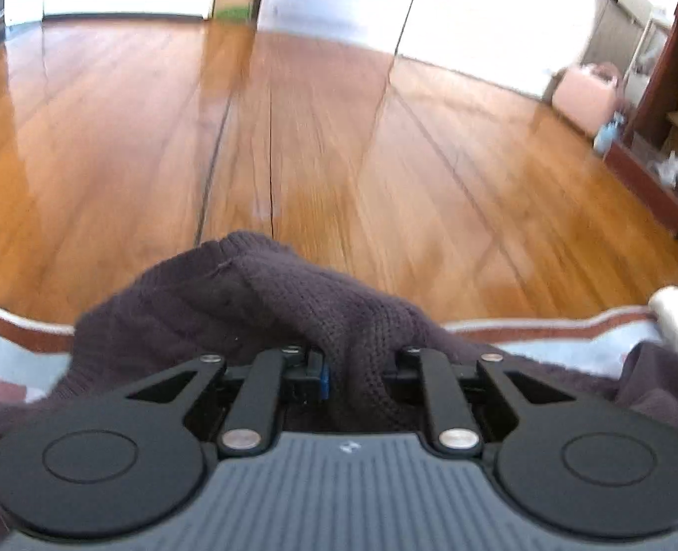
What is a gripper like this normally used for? It is used for grasping and moving objects.
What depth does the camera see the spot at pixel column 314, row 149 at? About 48.4 centimeters
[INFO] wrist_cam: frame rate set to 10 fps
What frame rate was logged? 10 fps
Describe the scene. A two-fingered gripper is in the foreground with dark knitted fabric bunched between its fingers. The fabric lies over a striped cloth, with a shiny wooden surface beyond it. A pink case-like object and some other items are in the background on the right.
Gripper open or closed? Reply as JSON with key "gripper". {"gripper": "closed"}
